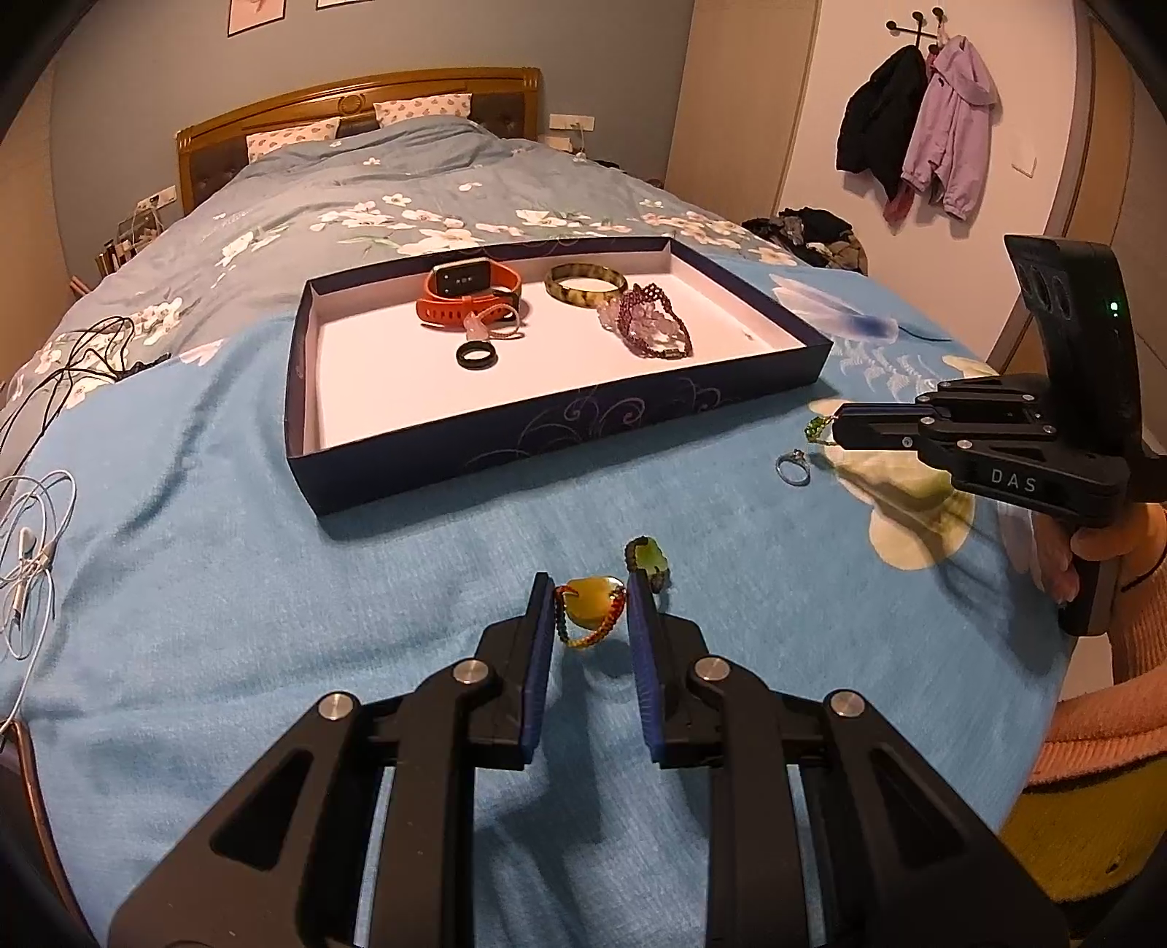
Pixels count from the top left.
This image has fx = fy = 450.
> If a fog effect that thickens with distance were added to this image, which of the yellow-green pendant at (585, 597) or the orange watch would stay more clearly visible?
[1] the orange watch [2] the yellow-green pendant
2
> If this photo were turned upside down, which would then appear lower in it: the yellow-green pendant or the orange watch?
[1] the yellow-green pendant [2] the orange watch
2
> After rotating the image 180 degrees, would the orange watch be shown lower than the yellow-green pendant?
[1] no [2] yes
2
